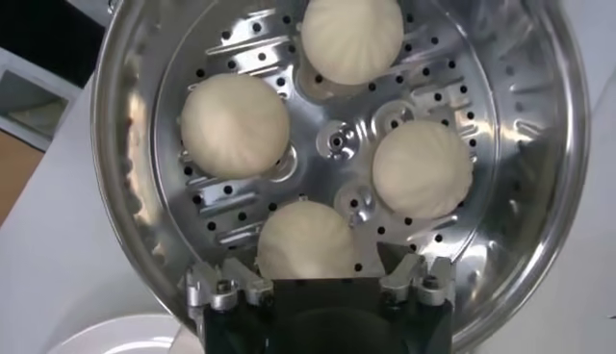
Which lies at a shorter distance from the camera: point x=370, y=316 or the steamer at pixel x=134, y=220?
point x=370, y=316

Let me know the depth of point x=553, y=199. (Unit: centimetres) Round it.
21

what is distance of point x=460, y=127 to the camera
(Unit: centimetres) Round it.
26

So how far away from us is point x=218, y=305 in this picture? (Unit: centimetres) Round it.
15

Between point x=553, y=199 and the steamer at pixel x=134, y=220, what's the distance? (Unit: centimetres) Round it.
27

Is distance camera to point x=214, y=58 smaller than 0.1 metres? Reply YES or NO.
NO

